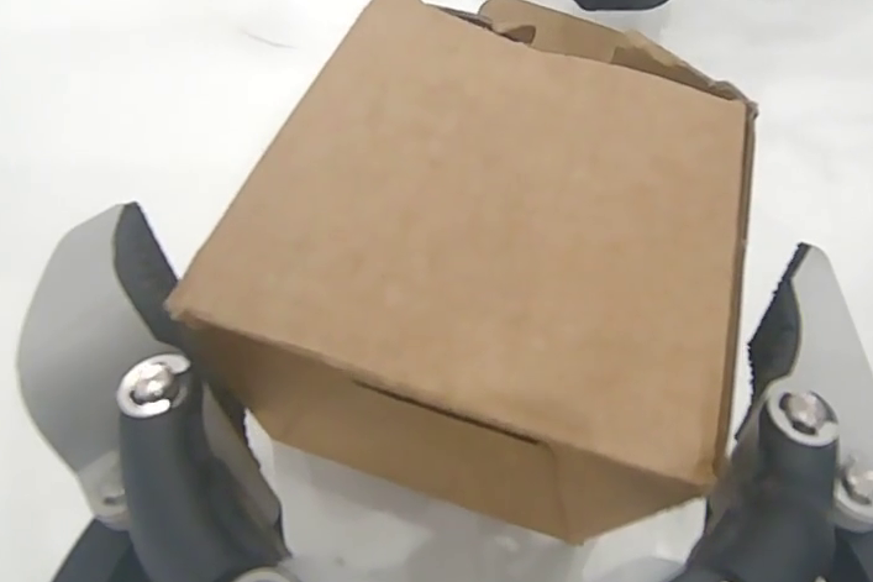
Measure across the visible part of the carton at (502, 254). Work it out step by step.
True size ≈ 8.0 cm
Edges: (253, 170), (738, 335)
Apparent size = √((738 - 253)² + (335 - 170)²) = 512 px
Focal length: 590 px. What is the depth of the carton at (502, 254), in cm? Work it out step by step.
Depth = focal length · true size / apparent size = 590 · 8.0 / 512 = 9.2 cm
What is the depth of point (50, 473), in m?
0.14
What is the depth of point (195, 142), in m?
0.20
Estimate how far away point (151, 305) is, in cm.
8.6
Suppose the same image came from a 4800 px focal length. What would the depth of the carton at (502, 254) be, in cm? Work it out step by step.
Depth = focal length · true size / apparent size = 4800 · 8.0 / 512 = 75.0 cm
